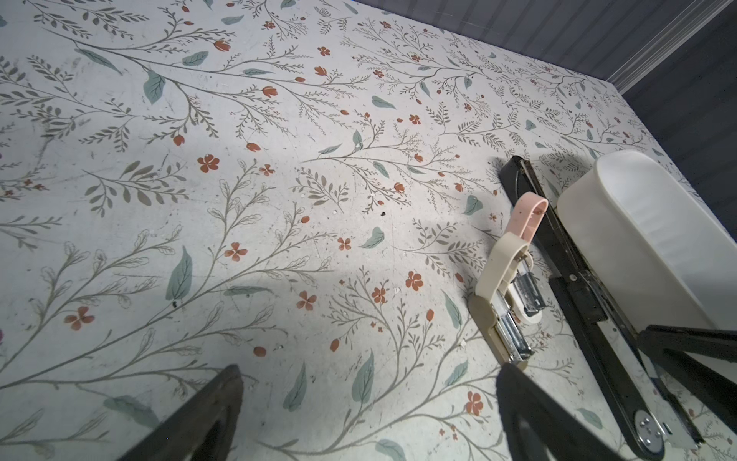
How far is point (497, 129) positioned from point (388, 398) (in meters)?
0.360

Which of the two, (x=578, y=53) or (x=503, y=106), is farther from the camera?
(x=578, y=53)

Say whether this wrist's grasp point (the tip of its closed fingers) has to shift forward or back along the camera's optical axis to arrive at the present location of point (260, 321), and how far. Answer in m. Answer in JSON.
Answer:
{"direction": "forward", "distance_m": 0.083}

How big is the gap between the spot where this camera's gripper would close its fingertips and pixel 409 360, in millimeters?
115

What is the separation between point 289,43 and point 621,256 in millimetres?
435

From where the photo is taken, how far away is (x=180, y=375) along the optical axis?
0.152 m

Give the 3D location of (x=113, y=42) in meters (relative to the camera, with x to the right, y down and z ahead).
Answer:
(-0.236, -0.162, 0.239)

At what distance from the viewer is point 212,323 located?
168mm

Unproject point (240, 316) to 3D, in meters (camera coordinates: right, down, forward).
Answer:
(-0.087, 0.054, 0.175)

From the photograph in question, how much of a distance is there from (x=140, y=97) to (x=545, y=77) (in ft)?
2.129

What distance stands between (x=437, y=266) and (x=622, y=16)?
71.3cm

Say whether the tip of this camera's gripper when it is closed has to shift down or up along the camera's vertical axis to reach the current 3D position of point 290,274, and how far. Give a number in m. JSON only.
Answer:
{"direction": "up", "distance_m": 0.019}

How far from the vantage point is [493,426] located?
19.4 cm

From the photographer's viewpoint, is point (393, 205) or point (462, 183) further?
point (462, 183)

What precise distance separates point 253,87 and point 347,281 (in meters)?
0.213

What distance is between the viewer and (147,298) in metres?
0.164

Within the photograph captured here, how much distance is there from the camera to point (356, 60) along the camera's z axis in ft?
1.131

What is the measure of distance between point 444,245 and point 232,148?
0.701 feet

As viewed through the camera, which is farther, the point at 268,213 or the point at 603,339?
the point at 603,339

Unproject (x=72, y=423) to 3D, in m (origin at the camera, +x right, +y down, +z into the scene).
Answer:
(-0.151, 0.092, 0.131)

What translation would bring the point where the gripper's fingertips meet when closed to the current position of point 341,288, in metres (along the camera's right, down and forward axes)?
(-0.021, -0.008, 0.111)

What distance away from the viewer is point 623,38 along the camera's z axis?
1.903ft

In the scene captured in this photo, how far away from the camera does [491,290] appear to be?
0.207 m

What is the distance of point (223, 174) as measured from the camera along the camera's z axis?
216mm

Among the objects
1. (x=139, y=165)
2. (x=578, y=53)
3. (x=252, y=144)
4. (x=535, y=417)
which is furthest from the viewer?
(x=578, y=53)

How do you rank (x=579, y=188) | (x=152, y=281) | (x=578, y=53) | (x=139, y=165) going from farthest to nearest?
1. (x=578, y=53)
2. (x=579, y=188)
3. (x=139, y=165)
4. (x=152, y=281)

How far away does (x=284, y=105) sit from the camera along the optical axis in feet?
0.884
